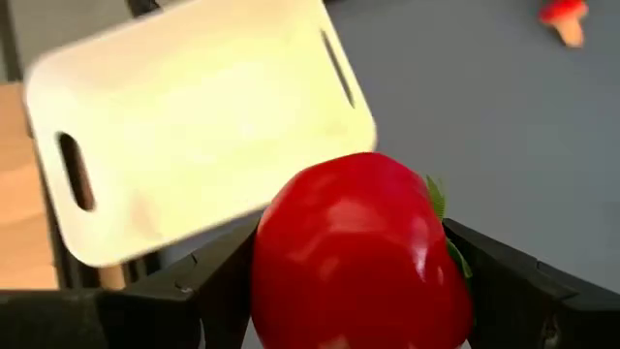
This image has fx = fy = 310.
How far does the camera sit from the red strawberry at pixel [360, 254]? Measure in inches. It's roughly 2.9 in from the lens.
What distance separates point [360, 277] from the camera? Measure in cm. Maybe 7.3 cm.
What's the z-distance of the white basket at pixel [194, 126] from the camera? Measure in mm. About 272 mm from the camera.
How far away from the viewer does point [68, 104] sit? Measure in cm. That's 21.3 cm.
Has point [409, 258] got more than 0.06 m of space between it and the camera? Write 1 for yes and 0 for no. 1
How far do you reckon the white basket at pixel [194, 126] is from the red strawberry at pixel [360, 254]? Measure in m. Around 0.237 m.
